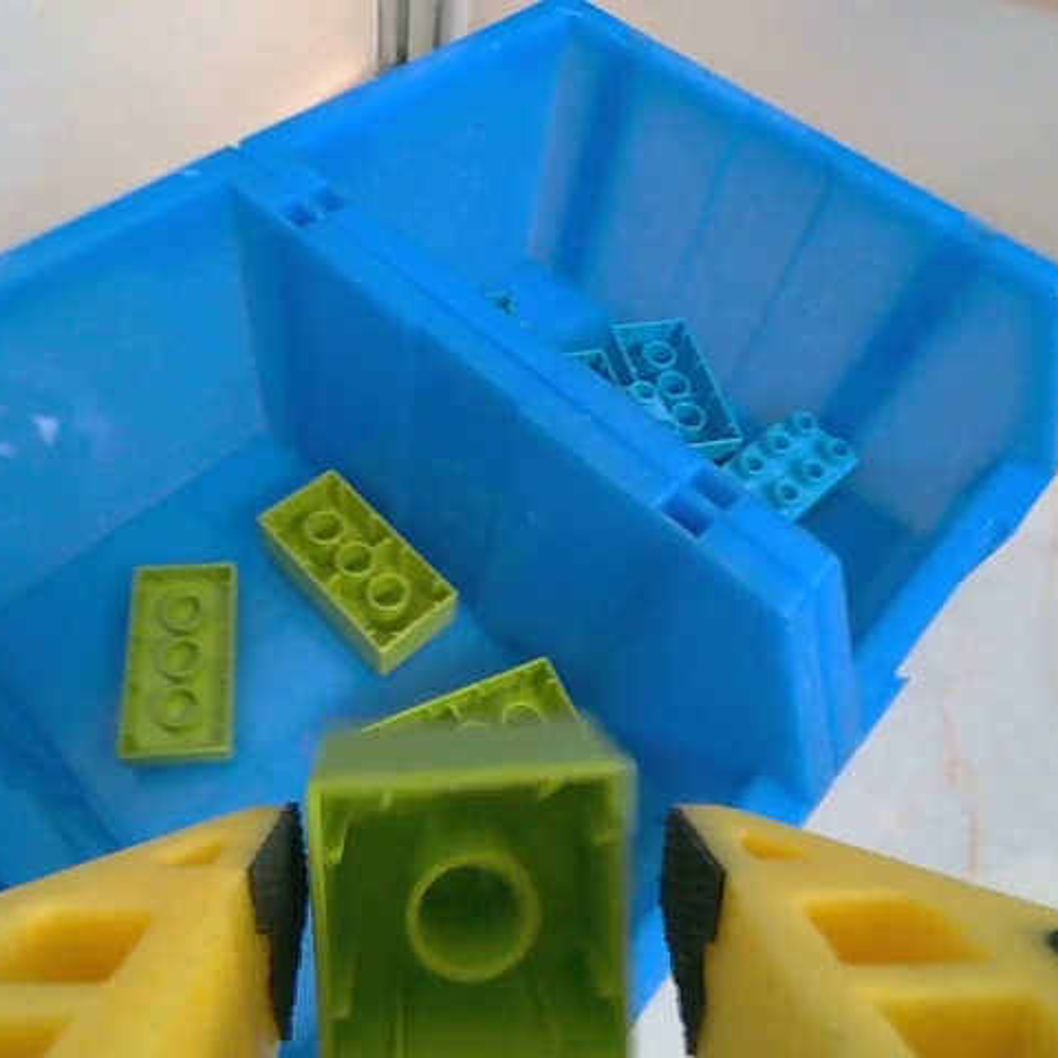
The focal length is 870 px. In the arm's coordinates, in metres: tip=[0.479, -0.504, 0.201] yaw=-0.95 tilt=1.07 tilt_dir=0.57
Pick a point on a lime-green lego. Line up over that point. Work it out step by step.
Lime-green lego: pixel (468, 904)
Spot straight below the gripper: (482, 850)
Gap right in the image ≈ -0.001 m
Gap up in the image ≈ -0.005 m
Image right, in the arm's axes = (cos(yaw), sin(yaw)) = (cos(-0.95), sin(-0.95)) = (0.582, -0.813)
Image up, in the arm's axes = (-sin(yaw), cos(yaw)) = (0.813, 0.582)
Move = gap right × image right + gap up × image up = -0.001 × (0.582, -0.813) + (-0.005) × (0.813, 0.582) = (-0.005, -0.002) m
New position = tip + move = (0.479, -0.504) + (-0.005, -0.002) = (0.474, -0.506) m
Length of the move = √((-0.005)² + (-0.002)²) = 0.005 m
Lined up already (within 0.02 m)? 0.005 < 0.02, so yes
